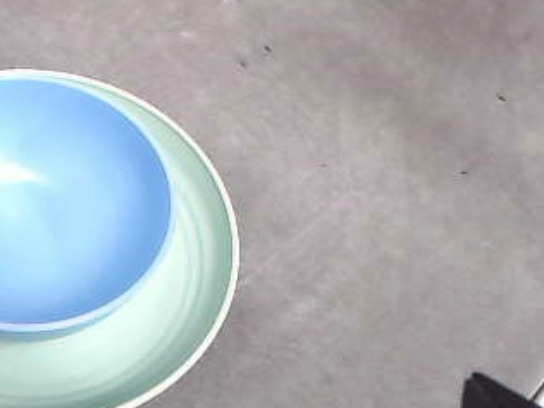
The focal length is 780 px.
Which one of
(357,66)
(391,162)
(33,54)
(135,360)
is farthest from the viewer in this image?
(357,66)

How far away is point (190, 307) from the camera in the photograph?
1.239 feet

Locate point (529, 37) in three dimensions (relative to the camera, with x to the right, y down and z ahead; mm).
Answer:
(186, -122, 605)

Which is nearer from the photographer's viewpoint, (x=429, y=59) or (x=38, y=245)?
(x=38, y=245)

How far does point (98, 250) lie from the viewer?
1.277 feet

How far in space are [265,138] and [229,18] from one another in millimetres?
101

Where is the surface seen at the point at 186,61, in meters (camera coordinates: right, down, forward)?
(-0.054, -0.090, 0.492)

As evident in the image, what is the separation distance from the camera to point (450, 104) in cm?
54.0

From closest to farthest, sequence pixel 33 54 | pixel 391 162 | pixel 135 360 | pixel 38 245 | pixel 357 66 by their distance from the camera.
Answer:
pixel 135 360, pixel 38 245, pixel 33 54, pixel 391 162, pixel 357 66

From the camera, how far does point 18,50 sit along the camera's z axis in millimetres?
457

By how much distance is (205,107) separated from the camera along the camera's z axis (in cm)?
47.5

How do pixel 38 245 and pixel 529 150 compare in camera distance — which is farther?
pixel 529 150

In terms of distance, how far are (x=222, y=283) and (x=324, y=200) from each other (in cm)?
10.6

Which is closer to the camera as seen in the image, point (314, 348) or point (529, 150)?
point (314, 348)

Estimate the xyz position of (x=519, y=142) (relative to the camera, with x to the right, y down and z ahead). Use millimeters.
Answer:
(160, -41, 539)

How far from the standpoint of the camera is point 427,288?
1.481 feet

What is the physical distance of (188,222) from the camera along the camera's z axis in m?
0.409

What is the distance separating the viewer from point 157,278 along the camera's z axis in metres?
0.382

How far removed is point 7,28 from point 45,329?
0.721ft

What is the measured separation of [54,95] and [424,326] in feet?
0.761

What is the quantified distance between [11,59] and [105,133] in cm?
10.4

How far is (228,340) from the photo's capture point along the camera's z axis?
39.9 centimetres

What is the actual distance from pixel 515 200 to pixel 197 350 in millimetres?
251
